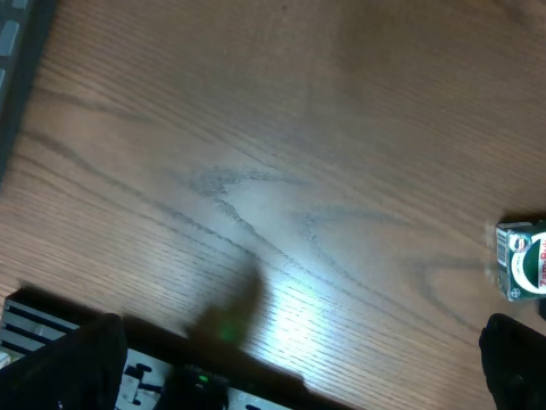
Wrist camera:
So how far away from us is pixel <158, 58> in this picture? Approximately 32 centimetres
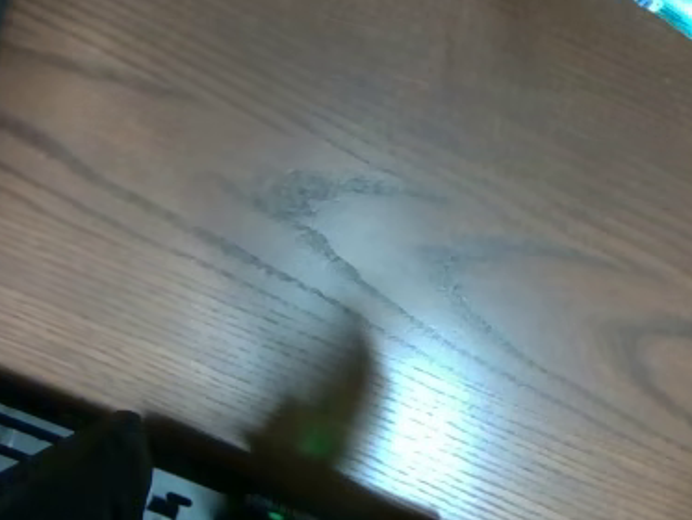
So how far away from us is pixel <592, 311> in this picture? Approximately 32 centimetres
